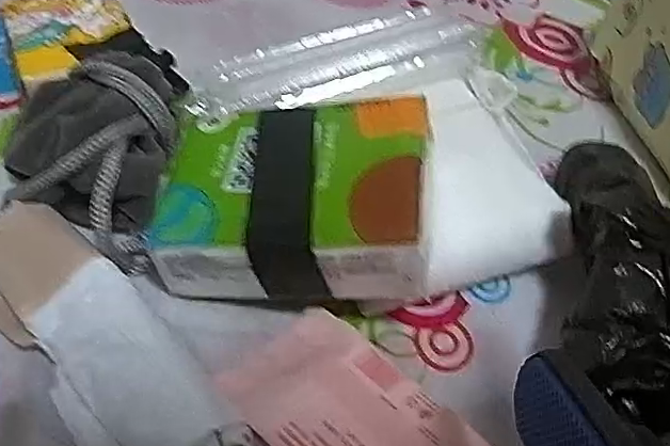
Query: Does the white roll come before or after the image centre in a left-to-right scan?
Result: Before.
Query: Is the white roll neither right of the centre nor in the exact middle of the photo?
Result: Yes.
